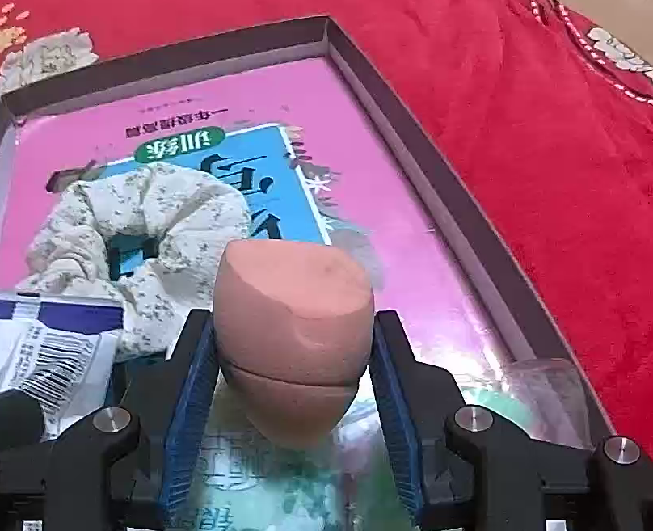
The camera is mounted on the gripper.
### How far away from the viewer does the spot at (471, 250) sit?
Options: 0.089 m | 0.194 m | 0.041 m | 0.423 m
0.194 m

### Which object, the spot at (553, 194) or the spot at (226, 128), has more distance to the camera?
Options: the spot at (553, 194) | the spot at (226, 128)
the spot at (226, 128)

### how far away is the peach makeup sponge at (294, 321) from the camera in this shot
Options: 0.231 m | 0.156 m | 0.105 m
0.105 m

### Can you tell how far the green tissue pack at (258, 515) is from the camera?
Options: 0.026 m | 0.260 m | 0.121 m | 0.057 m
0.121 m

### From where this photo was taken, how far away is the spot at (431, 29)?
Options: 0.720 m | 0.069 m | 0.150 m | 0.329 m
0.329 m

### What's the 3D distance the green tissue pack at (258, 515) to the peach makeup sponge at (294, 321)?
Options: 0.059 m | 0.033 m | 0.010 m | 0.019 m
0.059 m

